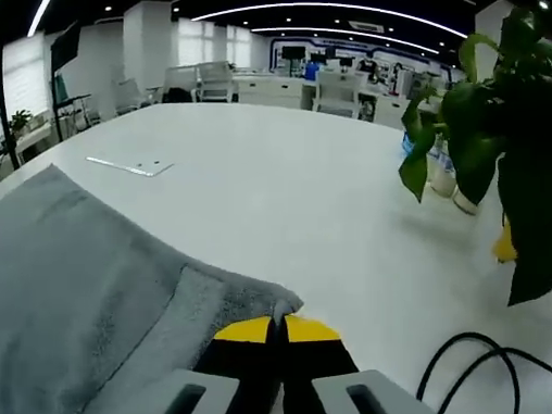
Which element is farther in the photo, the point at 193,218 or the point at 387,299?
the point at 193,218

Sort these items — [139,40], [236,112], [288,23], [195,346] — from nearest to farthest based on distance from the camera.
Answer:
1. [195,346]
2. [236,112]
3. [139,40]
4. [288,23]

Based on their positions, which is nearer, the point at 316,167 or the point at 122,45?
the point at 316,167

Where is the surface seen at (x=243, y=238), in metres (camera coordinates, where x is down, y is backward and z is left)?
(0.031, -0.221, 0.031)

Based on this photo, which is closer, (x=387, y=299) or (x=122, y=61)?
(x=387, y=299)

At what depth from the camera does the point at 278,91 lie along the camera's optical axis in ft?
7.641

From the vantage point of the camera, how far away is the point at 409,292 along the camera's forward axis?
168 millimetres

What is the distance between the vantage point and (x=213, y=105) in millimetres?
844

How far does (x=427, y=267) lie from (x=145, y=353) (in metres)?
0.255

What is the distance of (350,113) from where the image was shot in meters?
2.138

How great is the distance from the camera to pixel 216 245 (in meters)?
0.212

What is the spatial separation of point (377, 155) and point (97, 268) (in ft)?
1.628

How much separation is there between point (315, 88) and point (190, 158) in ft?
8.061

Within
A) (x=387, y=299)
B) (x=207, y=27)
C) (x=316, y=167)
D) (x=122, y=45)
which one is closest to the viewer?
(x=387, y=299)

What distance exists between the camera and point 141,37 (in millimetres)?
2731

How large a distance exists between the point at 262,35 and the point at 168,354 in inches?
286.34

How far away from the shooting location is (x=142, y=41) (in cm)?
280.0

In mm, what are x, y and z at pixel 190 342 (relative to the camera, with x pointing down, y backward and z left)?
(83, -116, 52)

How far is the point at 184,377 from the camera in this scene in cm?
5.3

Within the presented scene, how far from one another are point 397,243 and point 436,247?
5.5cm

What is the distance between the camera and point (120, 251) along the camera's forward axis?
0.186 metres

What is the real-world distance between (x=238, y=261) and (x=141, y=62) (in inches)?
177.68

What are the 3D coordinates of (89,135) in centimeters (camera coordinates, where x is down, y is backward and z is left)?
(-27.4, -61.3, 68.5)
